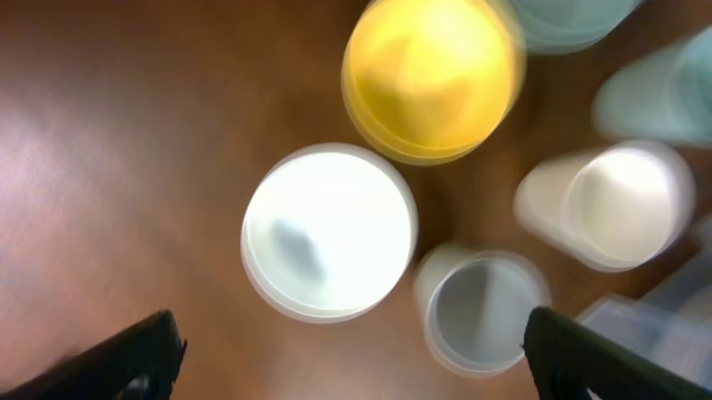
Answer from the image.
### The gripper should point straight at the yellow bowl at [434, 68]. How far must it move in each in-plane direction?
6.2 cm to the right; 4.1 cm up

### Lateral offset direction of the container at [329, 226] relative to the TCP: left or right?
left

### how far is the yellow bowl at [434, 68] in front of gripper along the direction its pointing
23.5 cm

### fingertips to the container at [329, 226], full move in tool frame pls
2.2 cm to the left; 7.7 cm down; 18.7 cm forward

